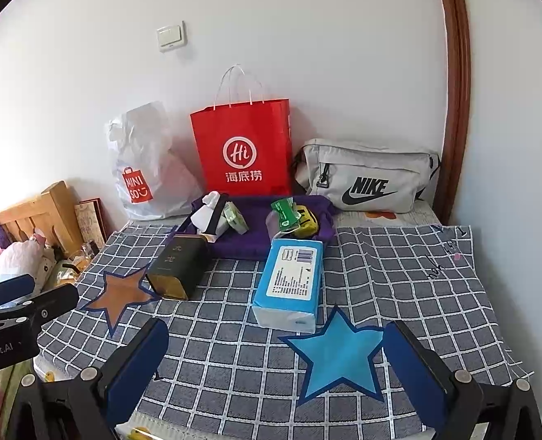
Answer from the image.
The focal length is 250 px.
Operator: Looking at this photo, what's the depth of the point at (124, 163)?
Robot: 56.3 cm
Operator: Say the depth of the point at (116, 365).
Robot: 6.5 cm
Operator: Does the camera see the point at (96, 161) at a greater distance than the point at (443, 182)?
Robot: yes
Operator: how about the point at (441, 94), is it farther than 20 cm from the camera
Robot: yes
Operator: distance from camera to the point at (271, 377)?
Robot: 28.9 cm
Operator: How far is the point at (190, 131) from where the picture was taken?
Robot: 71.0 cm
